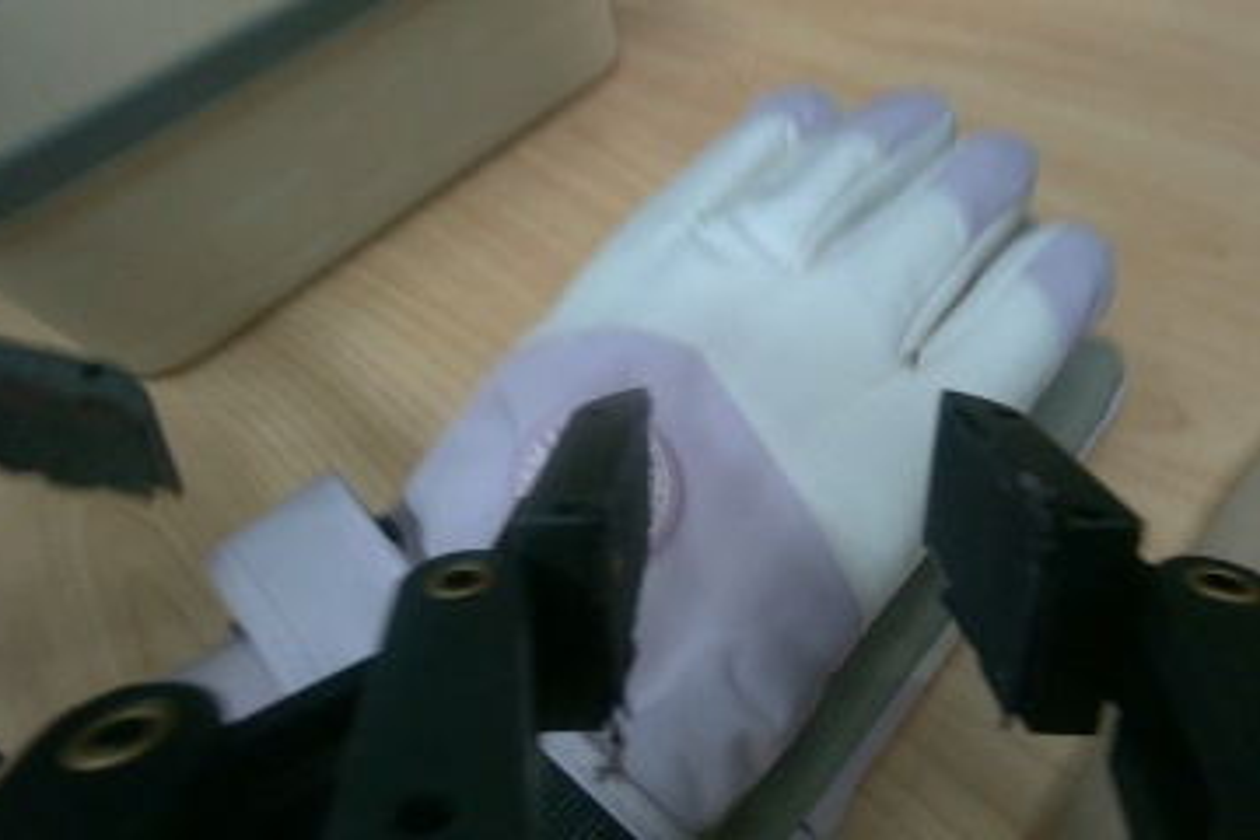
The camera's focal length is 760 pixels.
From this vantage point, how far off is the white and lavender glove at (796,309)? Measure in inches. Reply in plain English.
The white and lavender glove at (796,309) has a depth from the camera of 5.8 inches.

